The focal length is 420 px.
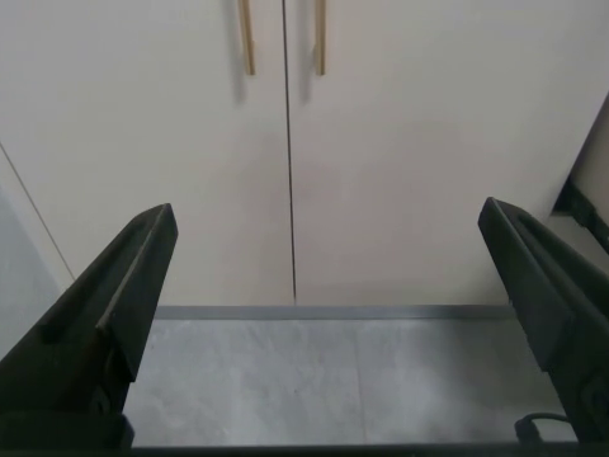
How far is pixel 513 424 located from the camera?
72.3 cm

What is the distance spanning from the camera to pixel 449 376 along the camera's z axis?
2.591ft

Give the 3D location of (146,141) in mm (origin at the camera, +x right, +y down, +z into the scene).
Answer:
(-215, -118, 558)

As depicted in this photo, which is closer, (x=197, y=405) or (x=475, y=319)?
(x=197, y=405)

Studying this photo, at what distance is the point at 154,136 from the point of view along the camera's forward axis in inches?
21.78

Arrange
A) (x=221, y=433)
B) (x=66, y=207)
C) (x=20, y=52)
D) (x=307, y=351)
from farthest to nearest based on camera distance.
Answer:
(x=307, y=351)
(x=221, y=433)
(x=66, y=207)
(x=20, y=52)

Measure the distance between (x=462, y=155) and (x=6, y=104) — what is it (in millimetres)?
608

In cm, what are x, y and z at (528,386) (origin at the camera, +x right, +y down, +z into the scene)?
(42.4, 30.0, 77.4)

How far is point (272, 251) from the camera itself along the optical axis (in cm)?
69.2

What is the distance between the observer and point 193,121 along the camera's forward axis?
0.539 m

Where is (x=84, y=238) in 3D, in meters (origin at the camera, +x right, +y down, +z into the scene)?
(-0.363, 0.016, 0.669)

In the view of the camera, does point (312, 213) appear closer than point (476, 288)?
Yes

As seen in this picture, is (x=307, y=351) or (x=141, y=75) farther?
(x=307, y=351)

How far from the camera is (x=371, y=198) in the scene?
62.1 cm

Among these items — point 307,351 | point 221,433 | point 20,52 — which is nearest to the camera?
point 20,52

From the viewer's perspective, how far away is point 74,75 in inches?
19.69

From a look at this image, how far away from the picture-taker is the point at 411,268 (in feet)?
2.356

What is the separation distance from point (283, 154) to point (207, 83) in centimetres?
13.5

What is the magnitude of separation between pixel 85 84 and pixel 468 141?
500 millimetres

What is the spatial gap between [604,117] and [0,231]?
34.08 inches

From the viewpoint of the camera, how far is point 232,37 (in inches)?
18.57

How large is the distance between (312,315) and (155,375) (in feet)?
1.093

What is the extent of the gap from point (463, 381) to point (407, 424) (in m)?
0.145
